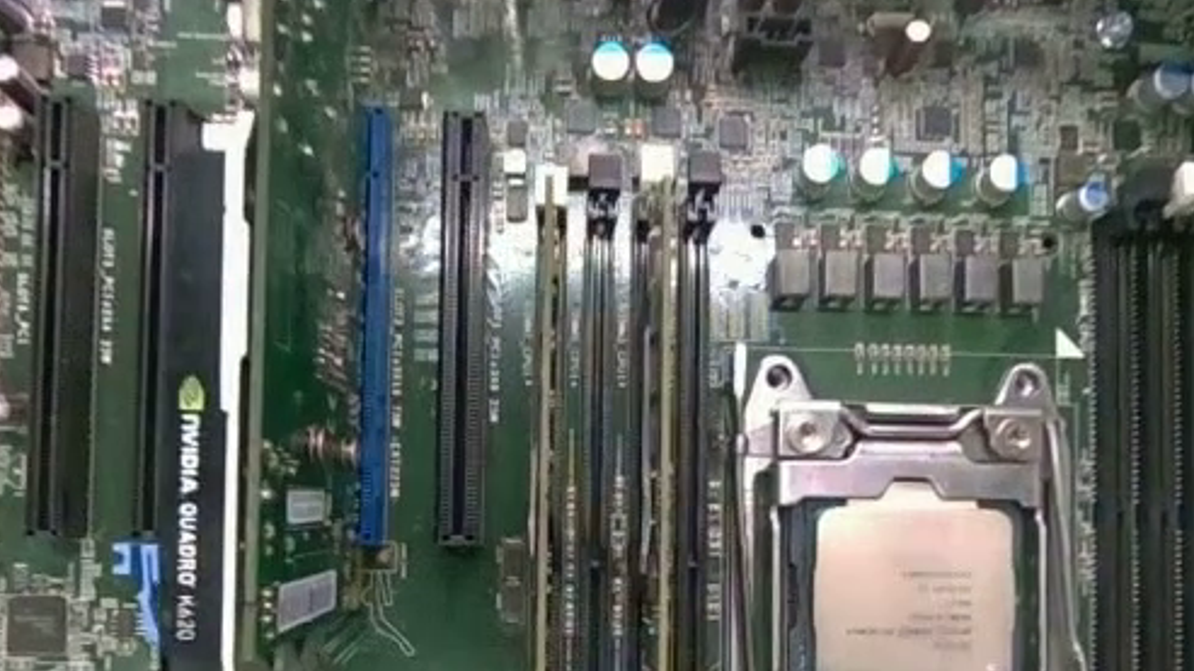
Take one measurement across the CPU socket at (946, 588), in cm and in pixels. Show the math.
Real span ~ 7.6 cm
Edges: (726, 592), (1073, 586)
Span in pixels = sqrt((1073 - 726)**2 + (592 - 586)**2) = 347 px
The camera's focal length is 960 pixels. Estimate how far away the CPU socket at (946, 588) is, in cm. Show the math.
Distance = focal length * real span / span in pixels = 960 * 7.6 / 347 = 21.0 cm
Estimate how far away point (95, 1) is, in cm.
20.1
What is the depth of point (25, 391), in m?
0.20
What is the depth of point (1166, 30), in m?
0.22
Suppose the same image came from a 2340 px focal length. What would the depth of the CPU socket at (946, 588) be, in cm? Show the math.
Distance = focal length * real span / span in pixels = 2340 * 7.6 / 347 = 51.3 cm
